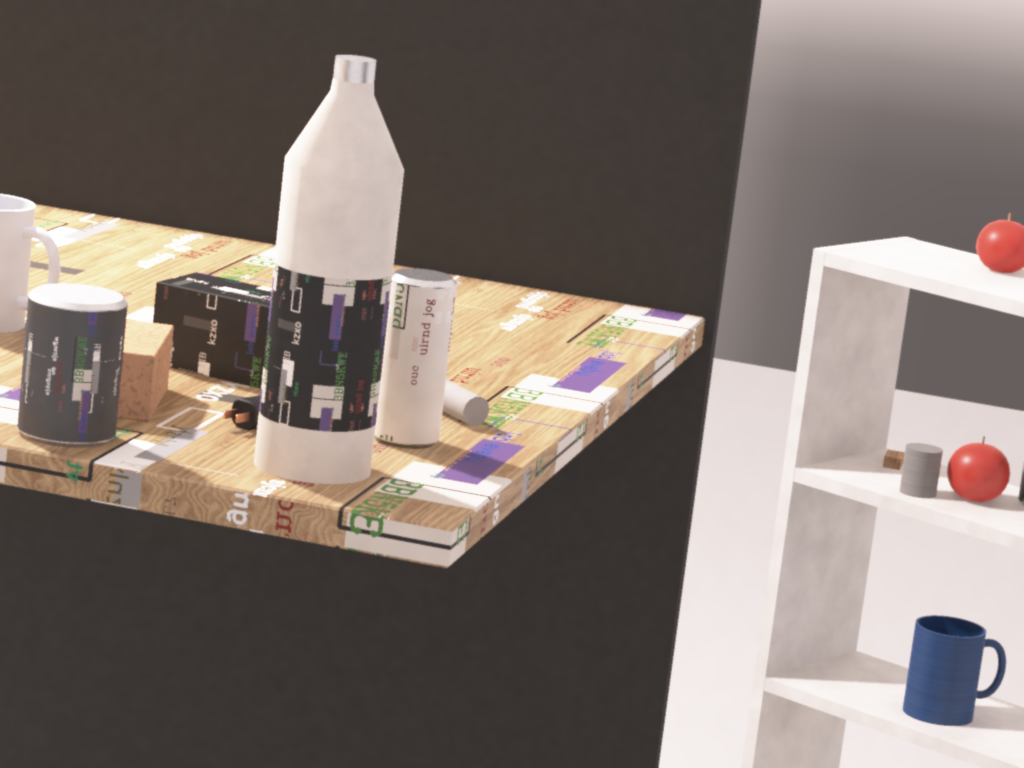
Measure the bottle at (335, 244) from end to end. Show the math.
Physical size ~ 31.6 cm
Endpoints: (309, 482), (356, 56)
Size in pixels = sqrt((356 - 309)**2 + (482 - 56)**2) = 429 px
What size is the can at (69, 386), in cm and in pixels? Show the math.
Physical size ~ 12.2 cm
Endpoints: (64, 446), (79, 285)
Size in pixels = sqrt((79 - 64)**2 + (446 - 285)**2) = 162 px
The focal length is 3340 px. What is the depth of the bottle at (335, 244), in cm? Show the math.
Depth = focal length * physical size / size in pixels = 3340 * 31.6 / 429 = 246.0 cm
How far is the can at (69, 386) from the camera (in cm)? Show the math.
Depth = focal length * physical size / size in pixels = 3340 * 12.2 / 162 = 251.5 cm
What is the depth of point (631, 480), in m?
3.280
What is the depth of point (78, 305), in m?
2.459
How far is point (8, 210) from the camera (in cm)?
279.8
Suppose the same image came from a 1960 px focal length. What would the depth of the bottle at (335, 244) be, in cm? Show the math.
Depth = focal length * physical size / size in pixels = 1960 * 31.6 / 429 = 144.4 cm
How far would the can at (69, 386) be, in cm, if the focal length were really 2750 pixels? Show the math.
Depth = focal length * physical size / size in pixels = 2750 * 12.2 / 162 = 207.1 cm
